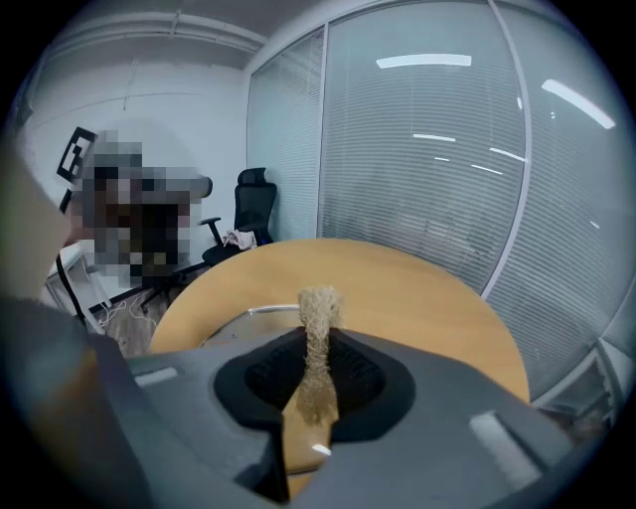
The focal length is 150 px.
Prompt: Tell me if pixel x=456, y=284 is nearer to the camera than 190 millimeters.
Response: no

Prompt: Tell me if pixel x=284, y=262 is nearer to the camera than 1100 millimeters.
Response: yes

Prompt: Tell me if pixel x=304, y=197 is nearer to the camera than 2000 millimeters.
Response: yes

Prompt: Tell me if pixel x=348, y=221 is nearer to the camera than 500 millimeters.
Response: no

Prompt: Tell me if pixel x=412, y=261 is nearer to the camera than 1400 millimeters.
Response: yes

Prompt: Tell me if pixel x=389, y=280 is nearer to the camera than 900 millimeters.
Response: yes

